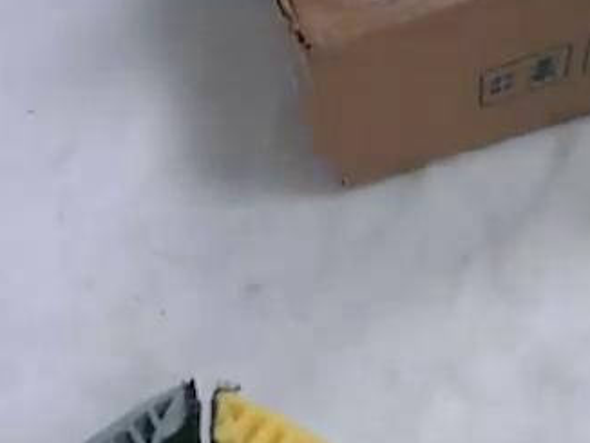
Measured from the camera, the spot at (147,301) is 237 millimeters away.
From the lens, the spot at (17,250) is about 254 millimeters away.
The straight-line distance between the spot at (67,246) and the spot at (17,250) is 17 millimeters.
